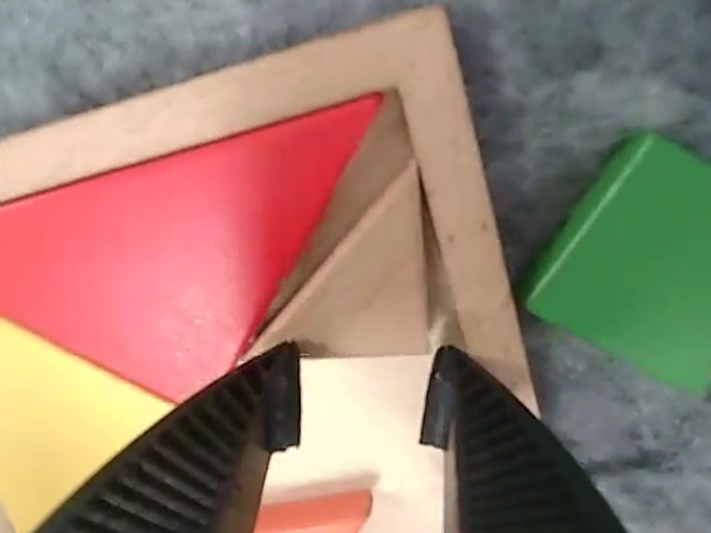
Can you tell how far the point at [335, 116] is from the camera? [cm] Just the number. 10.9
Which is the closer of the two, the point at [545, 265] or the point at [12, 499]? point at [545, 265]
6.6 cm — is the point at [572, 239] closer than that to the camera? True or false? false
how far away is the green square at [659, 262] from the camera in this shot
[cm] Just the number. 11.5
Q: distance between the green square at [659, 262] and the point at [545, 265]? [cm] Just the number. 1.8
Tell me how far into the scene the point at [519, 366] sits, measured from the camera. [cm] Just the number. 12.6
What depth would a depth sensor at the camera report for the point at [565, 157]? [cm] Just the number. 11.7
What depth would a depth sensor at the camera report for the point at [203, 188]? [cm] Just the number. 11.5
